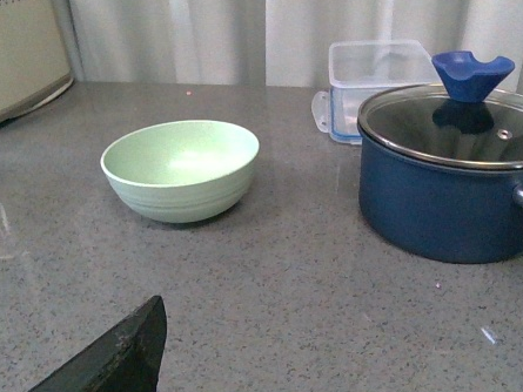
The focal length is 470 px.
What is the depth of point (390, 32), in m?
0.697
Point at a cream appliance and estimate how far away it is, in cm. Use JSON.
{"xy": [0, 54], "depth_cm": 60.0}
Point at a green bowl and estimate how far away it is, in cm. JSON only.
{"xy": [181, 171], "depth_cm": 47.0}
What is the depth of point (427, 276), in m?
0.352
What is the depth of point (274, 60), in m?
0.741
